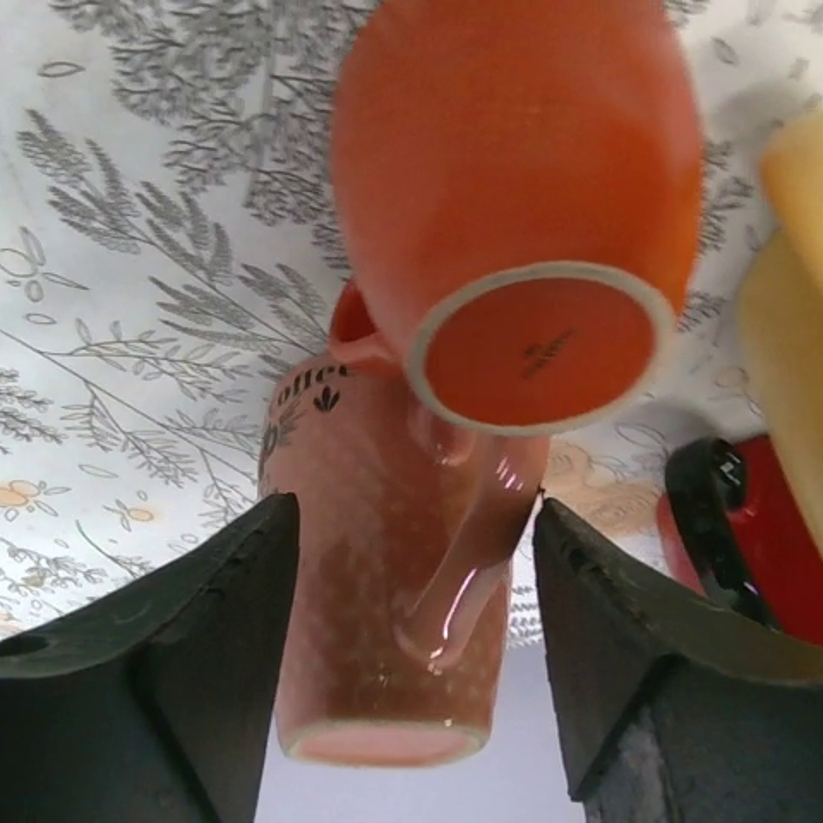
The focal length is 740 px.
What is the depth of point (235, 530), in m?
0.12
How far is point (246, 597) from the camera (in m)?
0.10
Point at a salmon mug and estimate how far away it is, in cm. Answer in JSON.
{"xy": [414, 489], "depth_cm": 15.1}
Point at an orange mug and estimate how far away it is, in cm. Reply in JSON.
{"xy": [520, 141], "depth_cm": 9.7}
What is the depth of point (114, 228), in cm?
15.3
